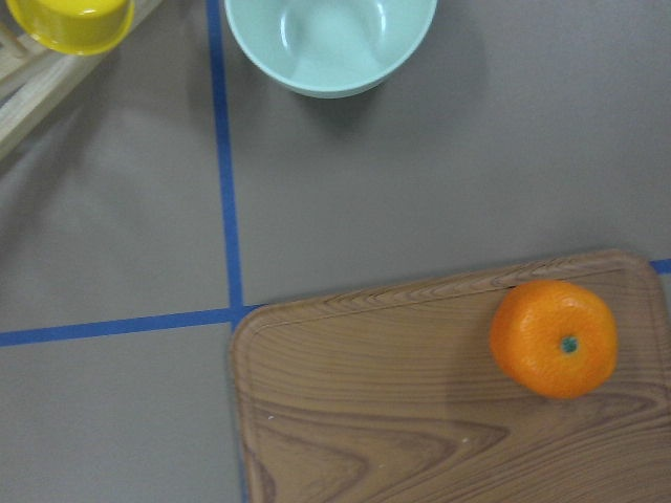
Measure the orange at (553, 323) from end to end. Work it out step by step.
Actual size ≈ 7.1 cm
Edge pixels: (553, 280), (553, 397)
Size in the image = 397 − 280 = 117 px
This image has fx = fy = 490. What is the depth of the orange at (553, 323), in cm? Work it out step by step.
Depth = focal length × actual size ÷ size in the image = 490 × 7.1 ÷ 117 = 29.7 cm
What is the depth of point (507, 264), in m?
0.349
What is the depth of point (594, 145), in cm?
35.3
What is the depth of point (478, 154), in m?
0.354
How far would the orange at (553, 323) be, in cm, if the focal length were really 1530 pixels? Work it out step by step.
Depth = focal length × actual size ÷ size in the image = 1530 × 7.1 ÷ 117 = 92.8 cm
